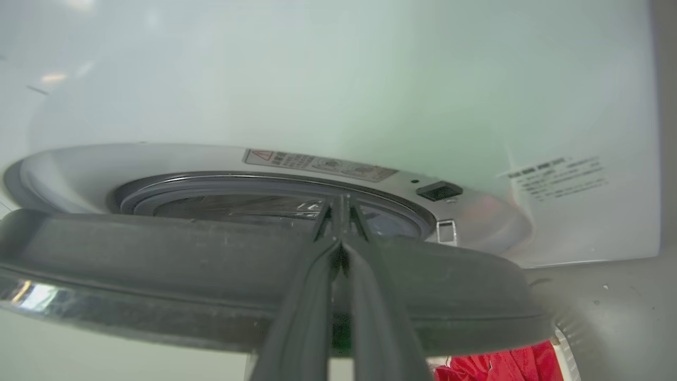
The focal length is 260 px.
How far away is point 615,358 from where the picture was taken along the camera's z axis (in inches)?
15.49

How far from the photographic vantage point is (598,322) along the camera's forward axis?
42.4cm

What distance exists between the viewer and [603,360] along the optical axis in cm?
40.3

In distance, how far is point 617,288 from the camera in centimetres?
41.7

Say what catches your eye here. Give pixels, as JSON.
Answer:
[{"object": "white washing machine", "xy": [317, 79]}]

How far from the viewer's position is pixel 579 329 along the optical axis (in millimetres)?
440

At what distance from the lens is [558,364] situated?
0.392 m

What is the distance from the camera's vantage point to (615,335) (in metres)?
0.401

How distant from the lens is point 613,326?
0.407 metres
